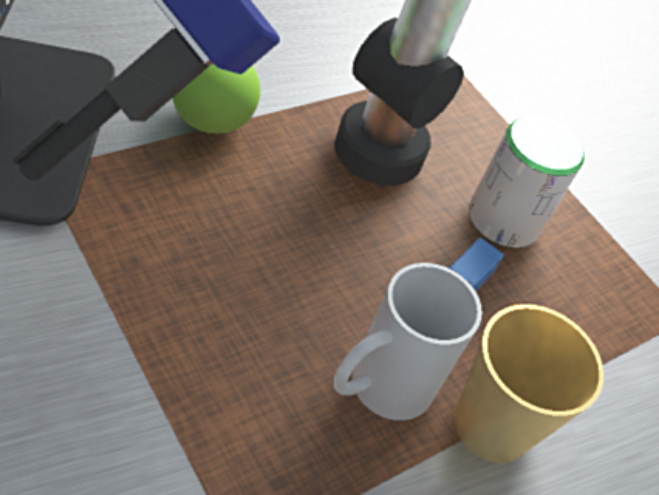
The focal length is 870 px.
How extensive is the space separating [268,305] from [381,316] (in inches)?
5.16

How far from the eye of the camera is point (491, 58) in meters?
1.011

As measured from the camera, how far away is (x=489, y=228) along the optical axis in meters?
0.811

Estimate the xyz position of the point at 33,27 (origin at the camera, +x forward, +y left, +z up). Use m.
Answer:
(0.874, 0.298, 0.222)

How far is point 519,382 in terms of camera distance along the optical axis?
69.9cm

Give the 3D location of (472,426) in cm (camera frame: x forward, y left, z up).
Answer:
(65.7, -10.8, -13.4)

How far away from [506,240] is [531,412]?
9.87 inches

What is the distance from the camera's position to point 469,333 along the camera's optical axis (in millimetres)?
609

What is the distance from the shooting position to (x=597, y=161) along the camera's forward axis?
93.4 cm

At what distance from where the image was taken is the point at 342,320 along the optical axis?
73.0cm

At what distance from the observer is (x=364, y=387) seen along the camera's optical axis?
662 mm

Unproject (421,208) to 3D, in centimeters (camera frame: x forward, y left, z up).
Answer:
(83.2, -8.9, 3.8)

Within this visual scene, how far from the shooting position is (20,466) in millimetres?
600

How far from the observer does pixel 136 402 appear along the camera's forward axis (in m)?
0.646
